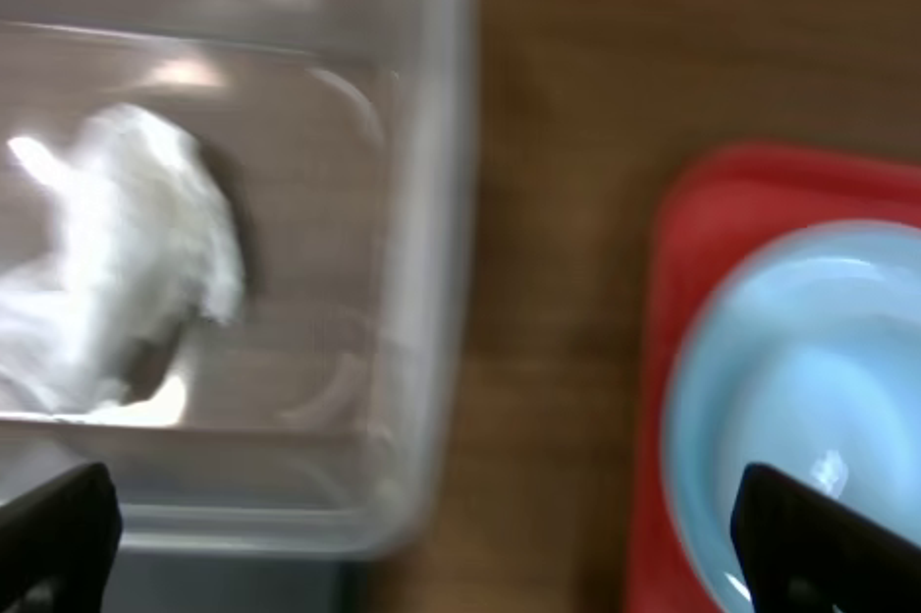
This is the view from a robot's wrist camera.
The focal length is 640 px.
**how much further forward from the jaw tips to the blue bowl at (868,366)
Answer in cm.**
About 15 centimeters along the axis.

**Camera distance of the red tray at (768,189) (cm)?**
Looks like 28 centimeters.

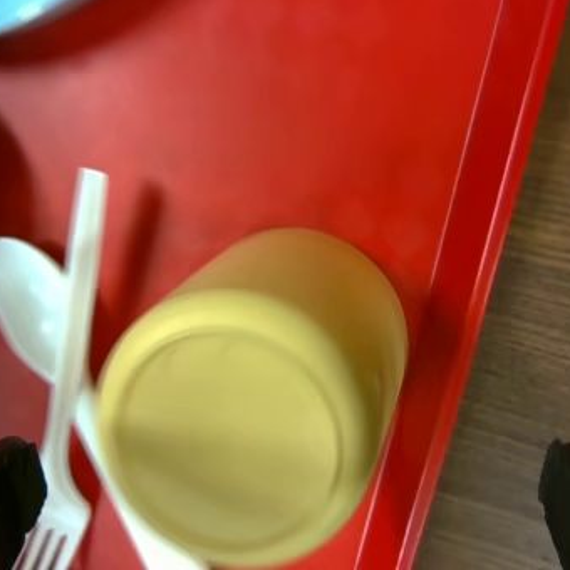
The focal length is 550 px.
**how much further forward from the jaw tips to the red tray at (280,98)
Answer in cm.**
About 11 centimeters along the axis.

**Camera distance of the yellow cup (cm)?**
Looks like 10 centimeters.

